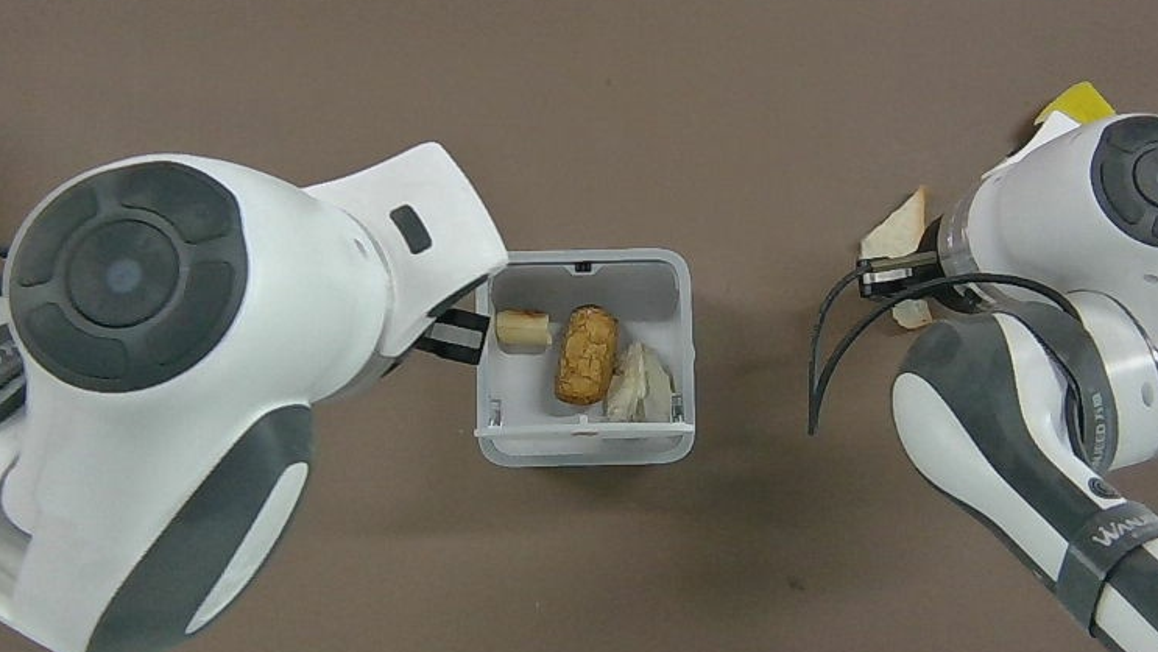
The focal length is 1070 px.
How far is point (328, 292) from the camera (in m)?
0.35
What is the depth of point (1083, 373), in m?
0.52
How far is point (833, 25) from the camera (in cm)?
88.5
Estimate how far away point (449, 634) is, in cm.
83.5
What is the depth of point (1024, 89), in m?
0.88
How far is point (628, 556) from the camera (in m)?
0.84
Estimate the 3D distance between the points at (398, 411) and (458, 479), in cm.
7.3
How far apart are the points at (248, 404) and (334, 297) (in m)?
0.05
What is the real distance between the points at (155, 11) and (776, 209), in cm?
53.9
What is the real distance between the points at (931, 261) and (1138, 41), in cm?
34.2
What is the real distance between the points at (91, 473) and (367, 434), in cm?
53.1
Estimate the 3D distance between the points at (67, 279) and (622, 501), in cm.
58.4
